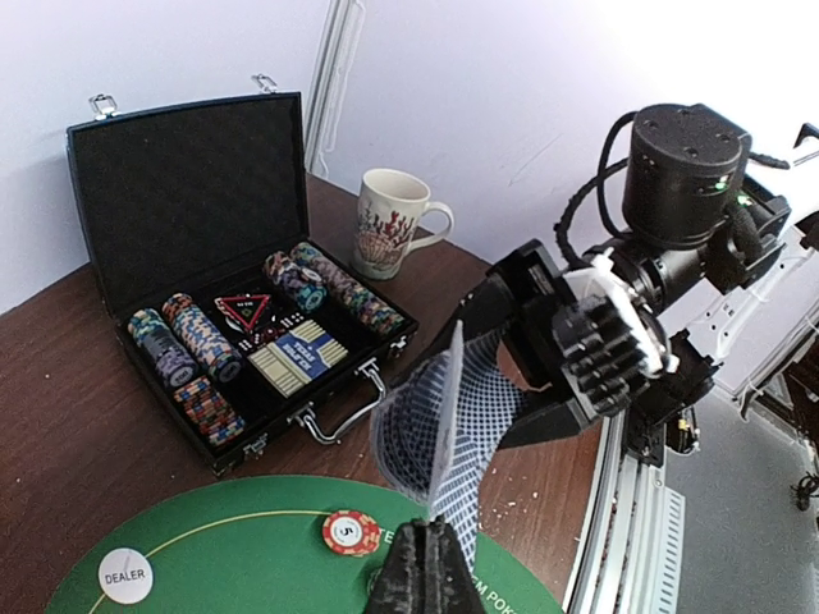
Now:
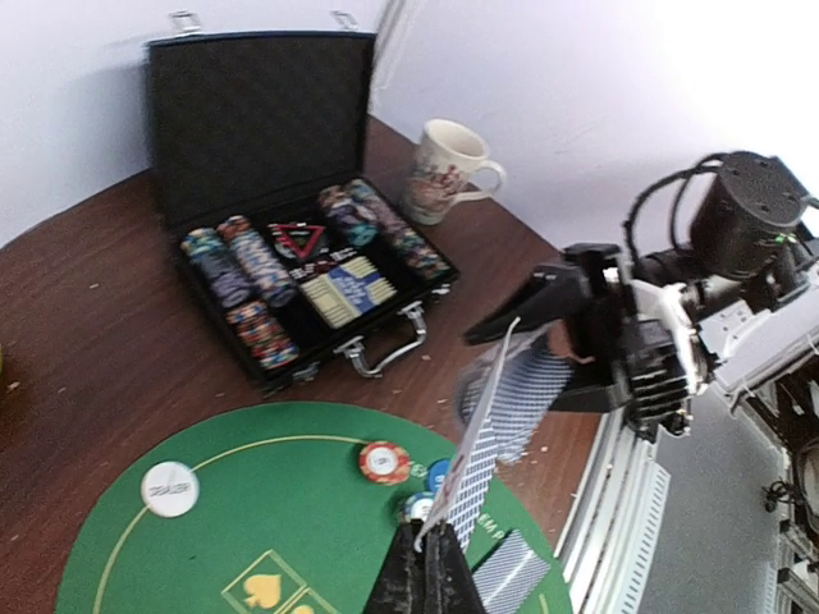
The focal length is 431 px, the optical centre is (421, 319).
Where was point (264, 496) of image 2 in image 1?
[223, 579]
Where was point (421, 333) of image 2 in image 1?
[381, 390]
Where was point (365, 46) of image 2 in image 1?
[290, 106]
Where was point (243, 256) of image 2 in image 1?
[187, 333]
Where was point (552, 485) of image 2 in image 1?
[549, 532]
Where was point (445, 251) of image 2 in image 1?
[401, 303]
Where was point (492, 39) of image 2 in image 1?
[425, 81]
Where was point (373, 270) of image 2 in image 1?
[322, 332]
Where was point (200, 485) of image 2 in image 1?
[155, 570]
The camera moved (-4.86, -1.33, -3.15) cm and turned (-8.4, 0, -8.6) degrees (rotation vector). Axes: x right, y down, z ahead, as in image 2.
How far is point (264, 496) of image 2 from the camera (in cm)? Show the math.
Same point in image 1: (223, 579)
Lens distortion: too large to triangulate
Depth ≈ 33.3 cm
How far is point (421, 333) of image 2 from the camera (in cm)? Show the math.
Same point in image 1: (381, 390)
Lens distortion: small
Corrected for the turn = (381, 390) rotated by (8.4, 0, 8.6) degrees = (376, 320)
Disparity in x = 376 - 421 = -45 px
Pixels from centre = 376 - 421 = -45 px
Depth = (focal length × move right - pixels from centre × move ahead) / disparity = (431 × (-4.86) - (-45) × (-3.15)) / (-45) = (-2094.66 - 141.75) / (-45) = -2236.41 / (-45) = 49.7 cm
